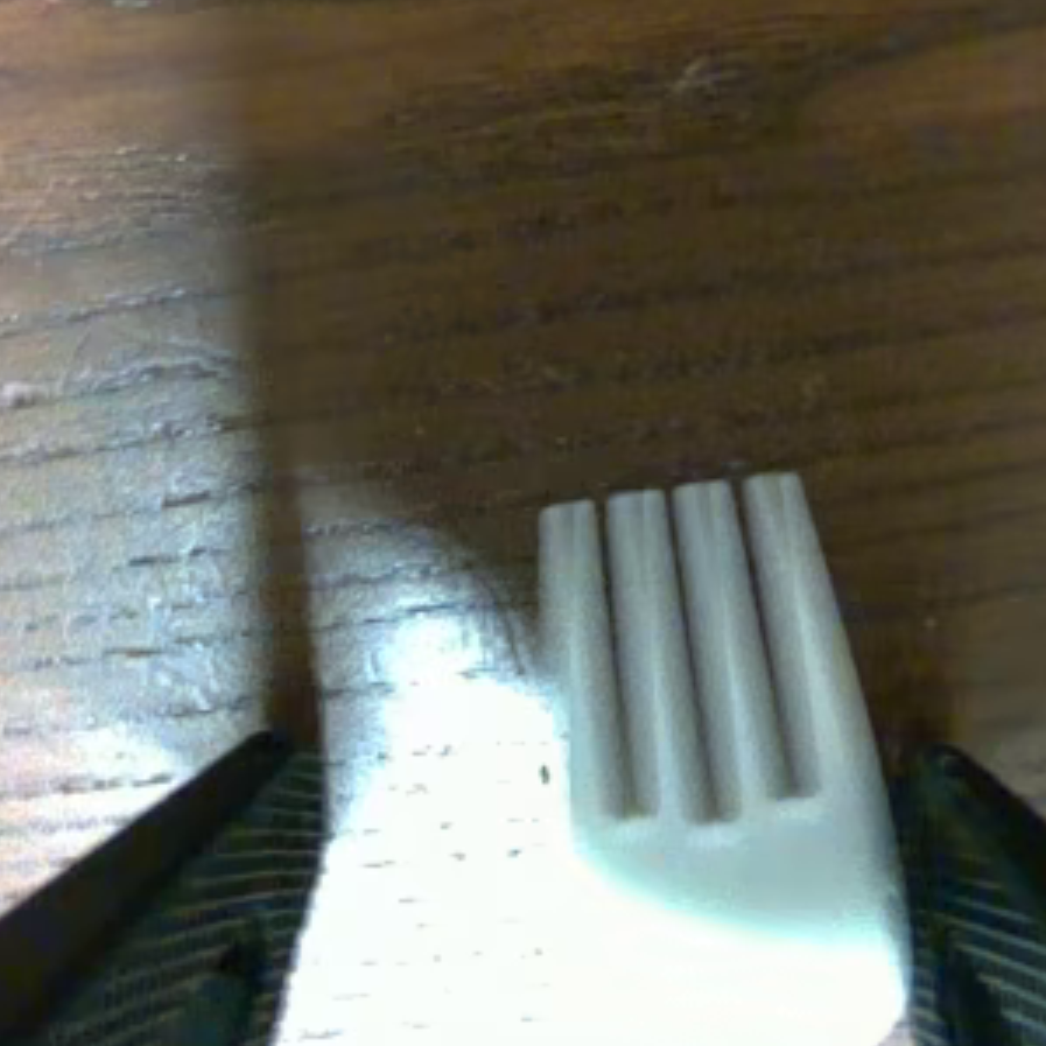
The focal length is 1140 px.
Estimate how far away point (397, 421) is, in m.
0.09
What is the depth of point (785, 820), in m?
0.08
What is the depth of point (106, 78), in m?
0.08
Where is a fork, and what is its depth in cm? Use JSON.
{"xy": [736, 921], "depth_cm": 8.1}
